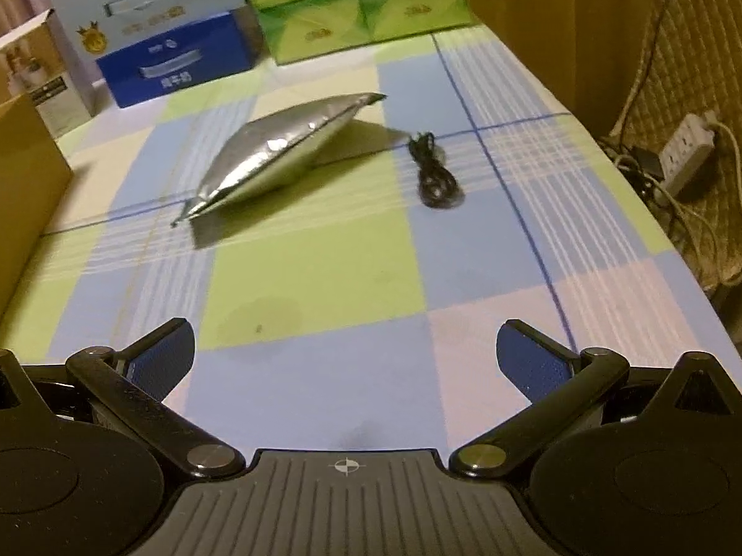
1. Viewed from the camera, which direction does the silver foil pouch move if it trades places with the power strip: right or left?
right
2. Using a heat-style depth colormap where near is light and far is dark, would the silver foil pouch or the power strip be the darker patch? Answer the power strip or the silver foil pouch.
the power strip
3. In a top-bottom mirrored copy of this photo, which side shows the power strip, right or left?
right
